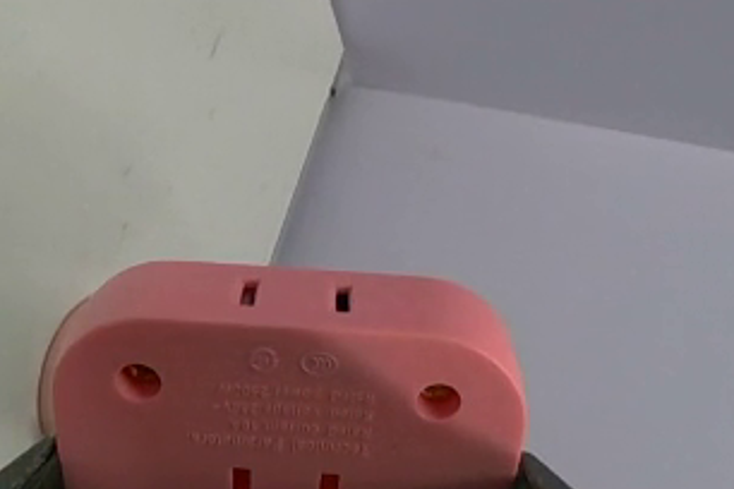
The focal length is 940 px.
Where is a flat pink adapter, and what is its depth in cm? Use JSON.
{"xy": [284, 403], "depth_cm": 12.3}
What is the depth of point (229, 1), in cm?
66.3
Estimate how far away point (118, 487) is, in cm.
13.2
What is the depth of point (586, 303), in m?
0.892
